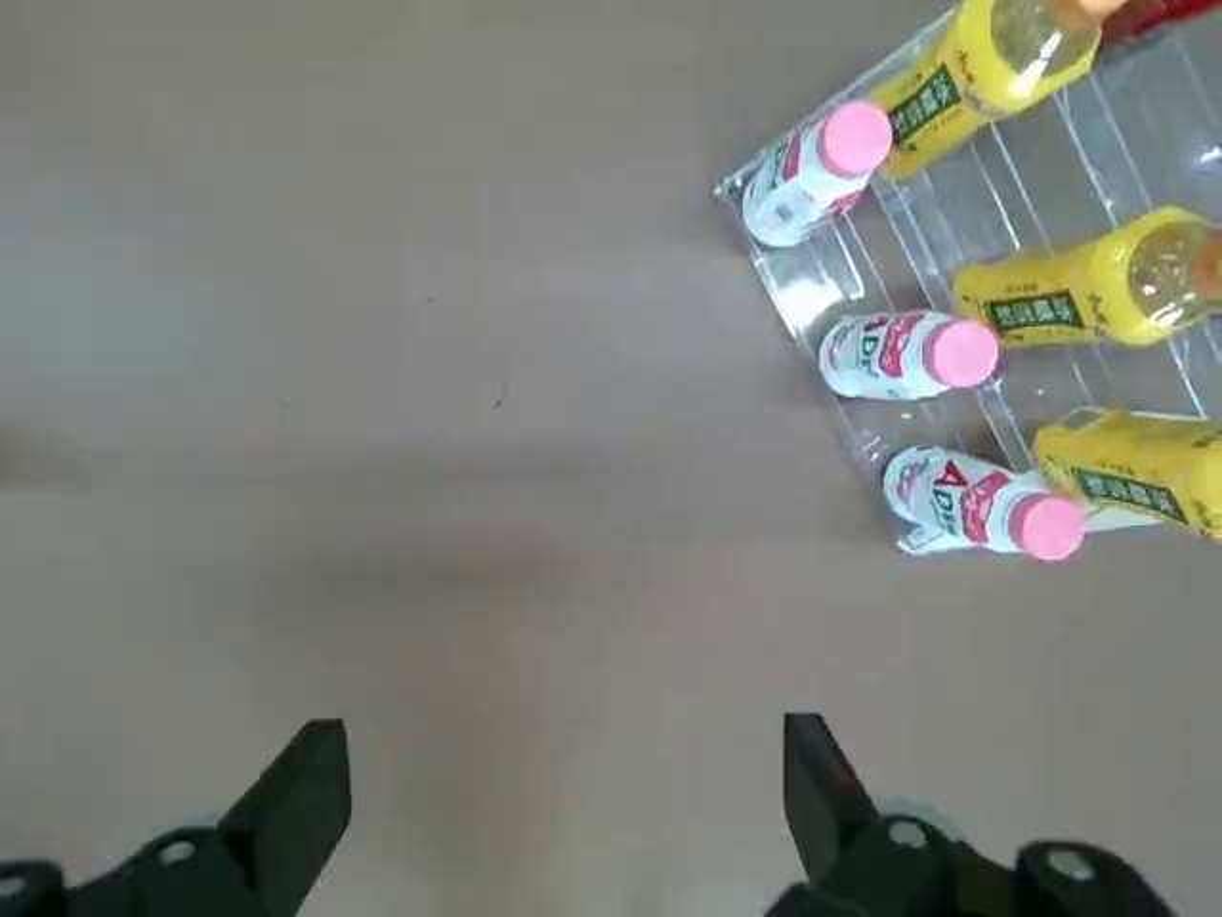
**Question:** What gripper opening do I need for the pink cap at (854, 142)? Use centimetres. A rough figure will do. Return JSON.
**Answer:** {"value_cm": 4}

